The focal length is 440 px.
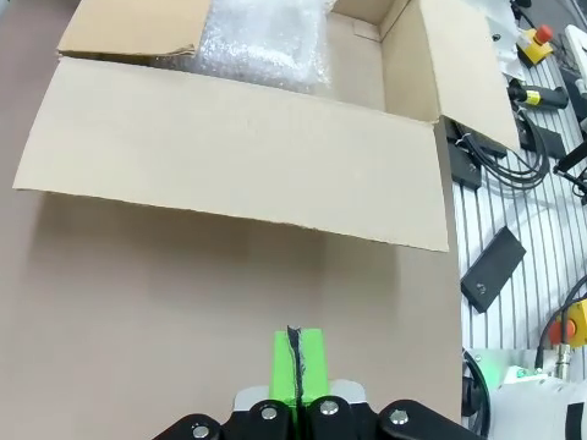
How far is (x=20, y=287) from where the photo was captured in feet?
1.107

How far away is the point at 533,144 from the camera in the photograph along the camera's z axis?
78.5 centimetres

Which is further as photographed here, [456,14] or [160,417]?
[456,14]

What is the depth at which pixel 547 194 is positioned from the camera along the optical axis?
76.0 cm

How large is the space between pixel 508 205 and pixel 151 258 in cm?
61.0

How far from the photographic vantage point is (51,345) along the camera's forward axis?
32.8 cm

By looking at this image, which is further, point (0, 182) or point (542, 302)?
point (542, 302)

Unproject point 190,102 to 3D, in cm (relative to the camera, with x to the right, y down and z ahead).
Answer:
(-8.1, -9.4, 33.7)

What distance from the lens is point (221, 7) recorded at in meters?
0.427

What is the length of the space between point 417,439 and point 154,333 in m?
0.309

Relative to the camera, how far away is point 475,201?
700 millimetres

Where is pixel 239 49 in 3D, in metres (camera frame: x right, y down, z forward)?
(-0.052, -0.168, 0.413)

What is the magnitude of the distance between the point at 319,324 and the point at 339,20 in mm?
412

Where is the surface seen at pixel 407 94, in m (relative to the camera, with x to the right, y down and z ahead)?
(0.128, -0.139, 0.470)

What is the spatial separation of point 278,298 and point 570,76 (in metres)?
1.314

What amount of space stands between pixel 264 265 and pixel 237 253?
0.027 metres

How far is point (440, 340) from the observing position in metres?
0.424

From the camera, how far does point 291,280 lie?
0.409 meters

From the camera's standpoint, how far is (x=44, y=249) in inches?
14.05

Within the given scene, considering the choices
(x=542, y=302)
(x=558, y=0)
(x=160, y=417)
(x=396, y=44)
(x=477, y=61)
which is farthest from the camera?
(x=558, y=0)

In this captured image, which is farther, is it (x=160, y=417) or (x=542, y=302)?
(x=542, y=302)

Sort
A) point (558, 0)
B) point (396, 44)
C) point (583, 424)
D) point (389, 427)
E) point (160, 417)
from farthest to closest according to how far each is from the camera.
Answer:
point (558, 0) → point (396, 44) → point (583, 424) → point (160, 417) → point (389, 427)

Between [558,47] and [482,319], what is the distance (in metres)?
2.702
